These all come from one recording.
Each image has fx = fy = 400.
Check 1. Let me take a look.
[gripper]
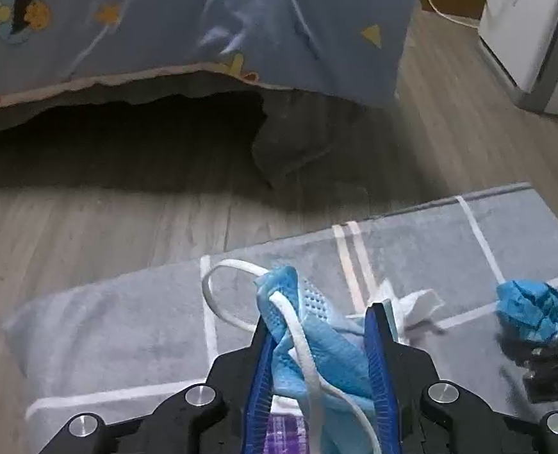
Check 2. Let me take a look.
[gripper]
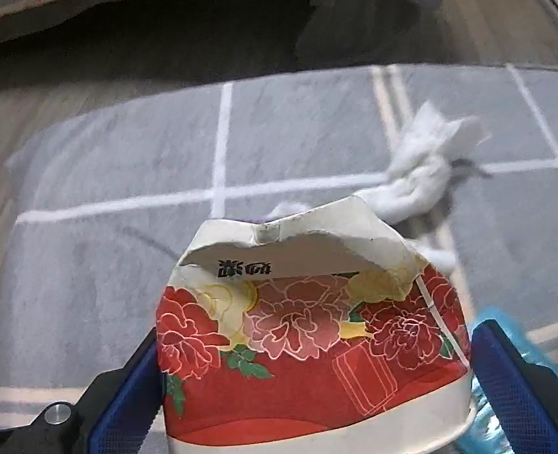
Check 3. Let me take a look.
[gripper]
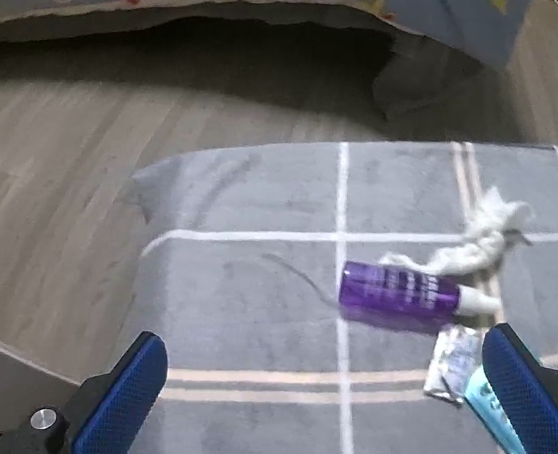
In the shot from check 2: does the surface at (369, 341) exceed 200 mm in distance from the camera No
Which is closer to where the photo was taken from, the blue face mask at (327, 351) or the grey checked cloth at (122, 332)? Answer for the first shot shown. blue face mask
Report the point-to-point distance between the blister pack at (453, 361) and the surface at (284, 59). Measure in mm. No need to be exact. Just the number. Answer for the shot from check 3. 751
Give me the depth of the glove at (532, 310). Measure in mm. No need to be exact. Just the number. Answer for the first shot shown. 244
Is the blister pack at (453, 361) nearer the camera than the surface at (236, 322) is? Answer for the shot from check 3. Yes
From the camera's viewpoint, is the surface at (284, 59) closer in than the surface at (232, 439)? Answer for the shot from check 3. No
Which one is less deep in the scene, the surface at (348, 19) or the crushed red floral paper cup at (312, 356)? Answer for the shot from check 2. crushed red floral paper cup at (312, 356)
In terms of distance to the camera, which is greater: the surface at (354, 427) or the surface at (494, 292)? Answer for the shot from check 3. surface at (494, 292)
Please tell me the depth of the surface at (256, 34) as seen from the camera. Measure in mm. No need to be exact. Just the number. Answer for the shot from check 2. 721
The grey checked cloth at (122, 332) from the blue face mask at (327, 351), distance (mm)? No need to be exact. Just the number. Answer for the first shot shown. 226
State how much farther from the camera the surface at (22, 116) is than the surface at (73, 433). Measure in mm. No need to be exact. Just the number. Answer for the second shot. 593
